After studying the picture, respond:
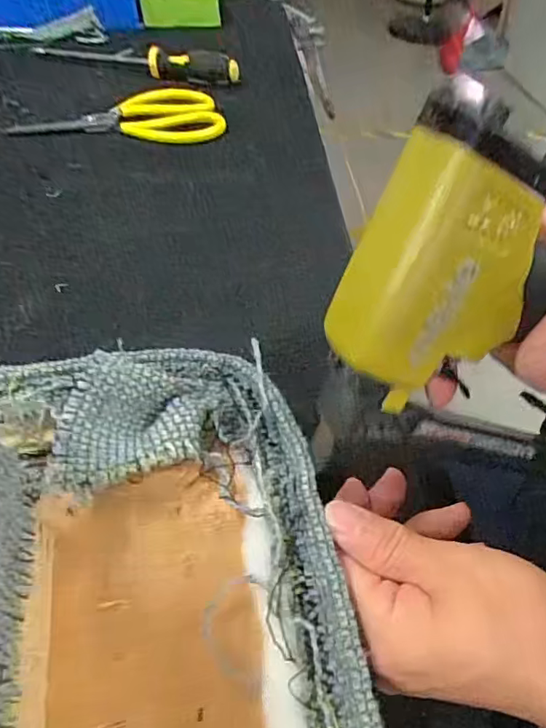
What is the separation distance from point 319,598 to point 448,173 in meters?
0.16

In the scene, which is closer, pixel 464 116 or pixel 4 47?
pixel 464 116

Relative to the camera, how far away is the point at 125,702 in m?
0.18

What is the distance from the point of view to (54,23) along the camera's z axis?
823 mm

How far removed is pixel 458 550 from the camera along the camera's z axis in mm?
208

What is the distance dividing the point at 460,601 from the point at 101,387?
176mm

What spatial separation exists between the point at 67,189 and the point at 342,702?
0.57m

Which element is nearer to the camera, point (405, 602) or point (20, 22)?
point (405, 602)

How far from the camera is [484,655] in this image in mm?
179

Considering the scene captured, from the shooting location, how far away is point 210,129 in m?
0.64

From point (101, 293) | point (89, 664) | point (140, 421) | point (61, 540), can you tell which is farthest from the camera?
point (101, 293)

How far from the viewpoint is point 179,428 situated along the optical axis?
0.25 meters

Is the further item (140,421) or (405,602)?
(140,421)

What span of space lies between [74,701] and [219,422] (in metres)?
0.13

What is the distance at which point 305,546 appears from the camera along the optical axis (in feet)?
0.72

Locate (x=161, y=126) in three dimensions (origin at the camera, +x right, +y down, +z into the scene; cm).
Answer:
(-10.8, -23.7, 63.3)

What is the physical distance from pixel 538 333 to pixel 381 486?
10.6 cm

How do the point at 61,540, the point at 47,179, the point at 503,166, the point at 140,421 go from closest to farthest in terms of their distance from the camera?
1. the point at 503,166
2. the point at 61,540
3. the point at 140,421
4. the point at 47,179

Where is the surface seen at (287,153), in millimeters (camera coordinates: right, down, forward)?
(28, -270, 778)

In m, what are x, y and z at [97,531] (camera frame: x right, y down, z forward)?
(-0.074, 0.074, 0.237)

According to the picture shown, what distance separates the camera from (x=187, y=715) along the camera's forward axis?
18.1cm

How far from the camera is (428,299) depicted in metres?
0.19

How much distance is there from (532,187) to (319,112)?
1.17m
